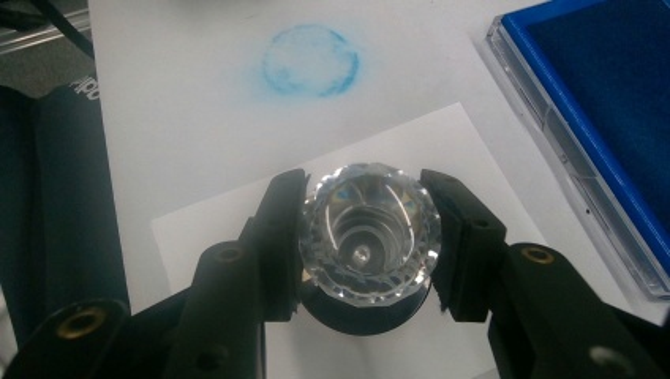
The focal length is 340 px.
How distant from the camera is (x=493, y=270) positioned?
0.251 feet

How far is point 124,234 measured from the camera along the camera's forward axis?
0.148 m

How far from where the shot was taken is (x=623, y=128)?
141mm

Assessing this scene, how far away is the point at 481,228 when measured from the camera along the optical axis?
2.92 inches

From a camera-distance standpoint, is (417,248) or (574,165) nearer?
(417,248)

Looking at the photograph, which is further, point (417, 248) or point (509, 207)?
point (509, 207)

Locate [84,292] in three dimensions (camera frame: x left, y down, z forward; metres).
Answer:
(0.127, 0.053, 0.174)

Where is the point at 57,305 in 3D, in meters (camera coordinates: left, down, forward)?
(0.142, 0.060, 0.175)

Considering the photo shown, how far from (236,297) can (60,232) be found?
7.23 inches

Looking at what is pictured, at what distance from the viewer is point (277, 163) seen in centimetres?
15.6

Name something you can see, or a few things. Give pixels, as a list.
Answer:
- faceted clear knob (368,229)

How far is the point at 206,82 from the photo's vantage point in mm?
172

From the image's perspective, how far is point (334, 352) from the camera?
130mm

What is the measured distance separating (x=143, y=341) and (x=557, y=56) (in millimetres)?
184

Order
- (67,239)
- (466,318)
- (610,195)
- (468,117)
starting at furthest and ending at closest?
(67,239), (468,117), (610,195), (466,318)

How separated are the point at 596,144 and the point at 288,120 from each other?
5.15 inches

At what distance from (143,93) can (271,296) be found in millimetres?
143

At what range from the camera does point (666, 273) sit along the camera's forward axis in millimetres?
122
